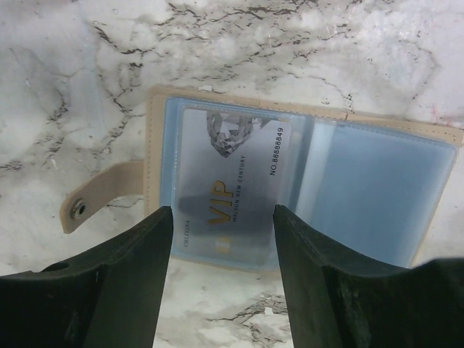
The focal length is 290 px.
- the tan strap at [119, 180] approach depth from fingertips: 17 mm
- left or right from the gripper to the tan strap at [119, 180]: left
